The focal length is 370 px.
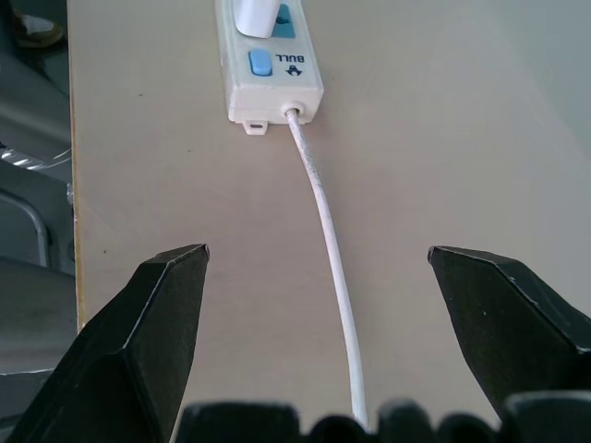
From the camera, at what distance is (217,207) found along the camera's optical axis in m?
0.221

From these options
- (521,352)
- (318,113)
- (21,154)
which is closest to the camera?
(521,352)

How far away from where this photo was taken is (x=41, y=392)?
0.175 feet

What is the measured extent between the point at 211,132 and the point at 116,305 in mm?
192

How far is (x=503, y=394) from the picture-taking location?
0.071 metres

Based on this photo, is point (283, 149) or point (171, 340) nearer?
point (171, 340)

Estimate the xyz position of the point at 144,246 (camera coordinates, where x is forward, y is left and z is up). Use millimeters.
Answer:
(199, 81, -14)

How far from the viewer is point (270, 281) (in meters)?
0.208

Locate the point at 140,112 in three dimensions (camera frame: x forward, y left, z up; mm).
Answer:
(233, 98, 70)

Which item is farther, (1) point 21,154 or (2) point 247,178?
(1) point 21,154

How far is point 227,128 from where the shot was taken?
244mm

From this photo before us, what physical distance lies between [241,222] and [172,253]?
0.133 meters

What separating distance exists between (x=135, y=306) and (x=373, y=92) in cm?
26.8

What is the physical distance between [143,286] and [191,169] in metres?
0.167

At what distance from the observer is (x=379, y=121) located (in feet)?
0.904

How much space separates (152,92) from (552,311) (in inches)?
9.78

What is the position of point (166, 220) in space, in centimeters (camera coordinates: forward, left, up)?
(20.9, 7.2, 0.0)

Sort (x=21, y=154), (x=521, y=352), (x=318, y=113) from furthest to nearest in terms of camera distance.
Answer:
(x=21, y=154) → (x=318, y=113) → (x=521, y=352)

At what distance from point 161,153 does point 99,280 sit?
8.5cm

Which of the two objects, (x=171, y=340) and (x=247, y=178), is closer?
(x=171, y=340)

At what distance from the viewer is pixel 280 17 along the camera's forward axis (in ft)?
0.759

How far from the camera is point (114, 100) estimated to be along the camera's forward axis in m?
0.231

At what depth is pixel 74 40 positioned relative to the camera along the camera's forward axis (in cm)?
24.2
